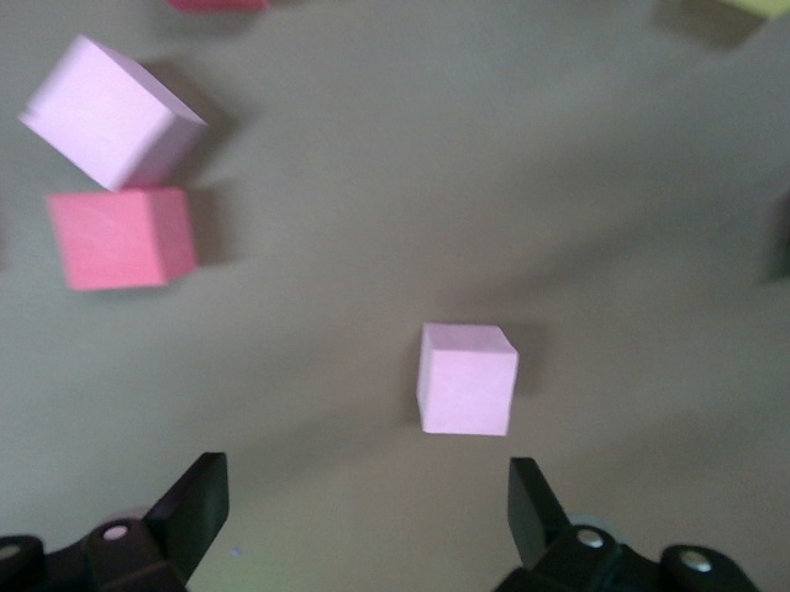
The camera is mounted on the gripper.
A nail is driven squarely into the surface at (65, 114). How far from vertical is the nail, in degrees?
2°

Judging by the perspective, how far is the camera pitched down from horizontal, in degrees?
76°

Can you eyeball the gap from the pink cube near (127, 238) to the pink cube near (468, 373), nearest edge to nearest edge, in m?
0.172 m

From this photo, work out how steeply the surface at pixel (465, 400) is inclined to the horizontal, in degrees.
1°

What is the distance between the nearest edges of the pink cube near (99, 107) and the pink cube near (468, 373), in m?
0.206 m

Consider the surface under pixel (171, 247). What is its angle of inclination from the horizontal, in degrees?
89°

